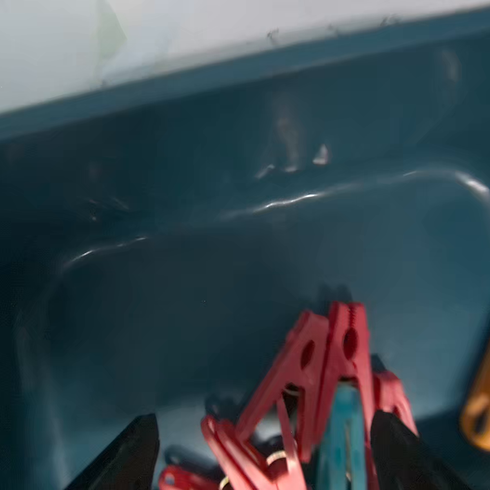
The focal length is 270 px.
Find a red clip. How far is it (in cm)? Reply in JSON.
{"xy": [388, 386], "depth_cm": 11.2}
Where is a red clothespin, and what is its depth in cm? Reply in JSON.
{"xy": [252, 473], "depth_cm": 10.9}
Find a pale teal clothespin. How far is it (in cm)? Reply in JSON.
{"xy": [341, 448], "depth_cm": 10.7}
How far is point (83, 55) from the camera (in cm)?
12.1
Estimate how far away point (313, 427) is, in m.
0.108
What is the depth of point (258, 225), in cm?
11.8
